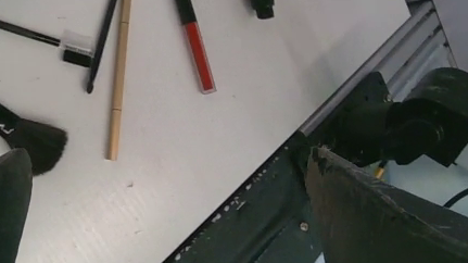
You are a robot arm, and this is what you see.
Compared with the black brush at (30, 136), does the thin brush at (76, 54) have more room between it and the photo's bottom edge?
yes
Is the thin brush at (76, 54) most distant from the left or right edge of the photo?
right
